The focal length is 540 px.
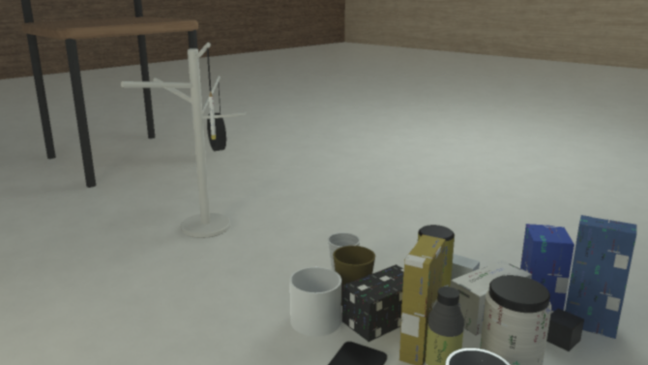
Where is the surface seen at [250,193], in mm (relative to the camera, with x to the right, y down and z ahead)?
(-208, 30, 1523)

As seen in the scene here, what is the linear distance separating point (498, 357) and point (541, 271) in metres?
0.302

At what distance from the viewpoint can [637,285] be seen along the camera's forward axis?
3.537ft

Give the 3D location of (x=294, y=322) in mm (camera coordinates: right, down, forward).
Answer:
(-51, 238, 922)

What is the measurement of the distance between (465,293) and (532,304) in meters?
0.159

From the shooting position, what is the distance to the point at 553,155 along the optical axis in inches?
73.20

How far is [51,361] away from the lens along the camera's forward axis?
837 millimetres

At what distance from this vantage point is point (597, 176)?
1660 millimetres

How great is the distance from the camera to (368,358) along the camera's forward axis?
84.7cm

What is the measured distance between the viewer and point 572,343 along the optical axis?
0.884 m

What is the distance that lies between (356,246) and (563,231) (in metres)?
0.367

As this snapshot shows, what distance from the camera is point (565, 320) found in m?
0.890

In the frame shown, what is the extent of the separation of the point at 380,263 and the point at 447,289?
364mm

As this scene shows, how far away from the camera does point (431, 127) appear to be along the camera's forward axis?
7.279 ft

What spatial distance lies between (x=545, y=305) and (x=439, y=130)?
1.456m

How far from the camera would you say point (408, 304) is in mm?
816

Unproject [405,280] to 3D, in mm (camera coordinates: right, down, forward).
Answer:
(120, 143, 805)
